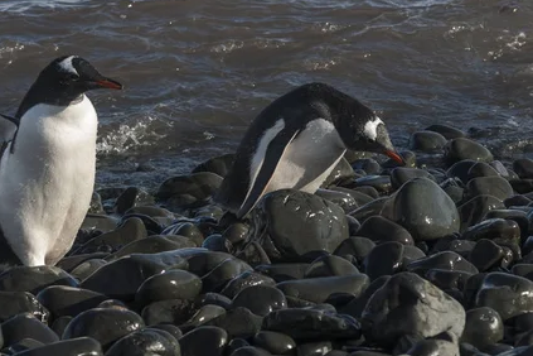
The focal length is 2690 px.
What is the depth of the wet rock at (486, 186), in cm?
1387.5
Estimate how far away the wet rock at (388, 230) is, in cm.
1229.7
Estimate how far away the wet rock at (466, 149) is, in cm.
1635.9
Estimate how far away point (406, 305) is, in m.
9.453
